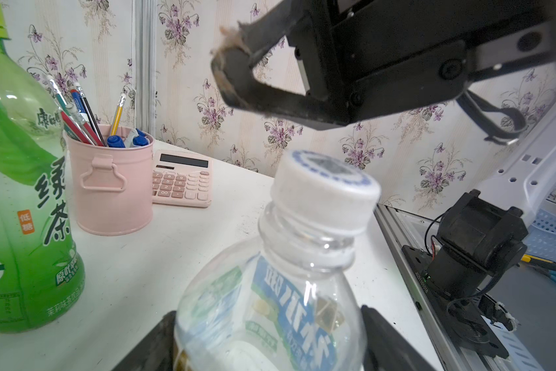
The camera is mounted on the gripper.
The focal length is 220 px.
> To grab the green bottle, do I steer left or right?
Left.
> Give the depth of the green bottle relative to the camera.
Around 162 millimetres.
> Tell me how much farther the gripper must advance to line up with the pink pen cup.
Around 181 millimetres.
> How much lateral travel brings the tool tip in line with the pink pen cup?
Left: 189 millimetres.
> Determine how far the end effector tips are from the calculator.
Around 424 millimetres.
